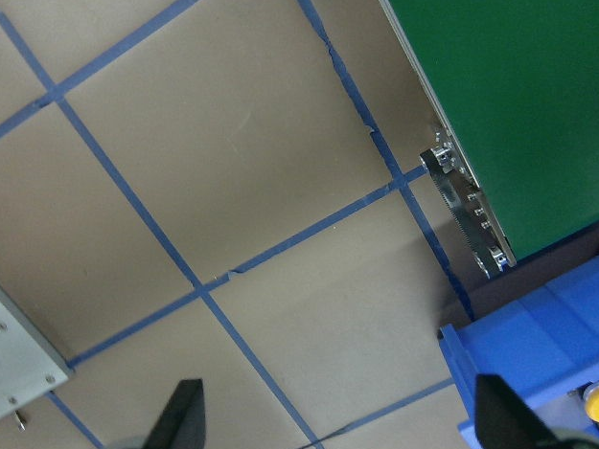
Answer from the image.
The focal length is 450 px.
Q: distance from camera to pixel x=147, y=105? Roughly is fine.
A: 42 centimetres
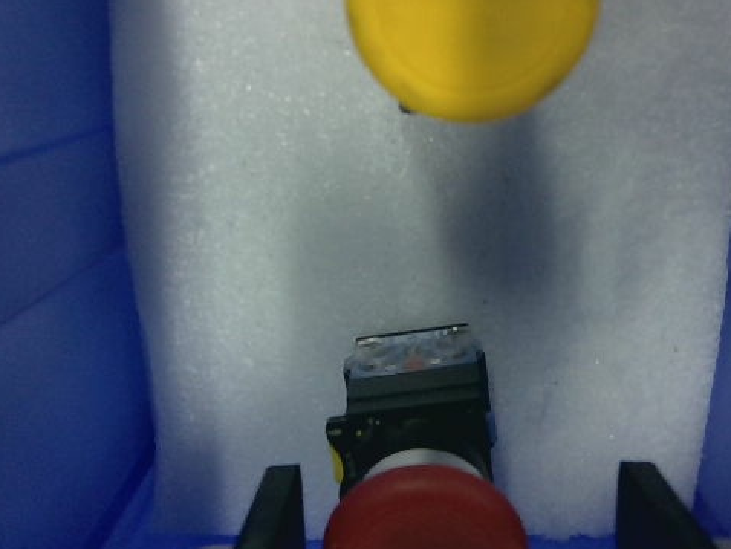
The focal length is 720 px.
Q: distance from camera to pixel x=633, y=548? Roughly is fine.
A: 13 centimetres
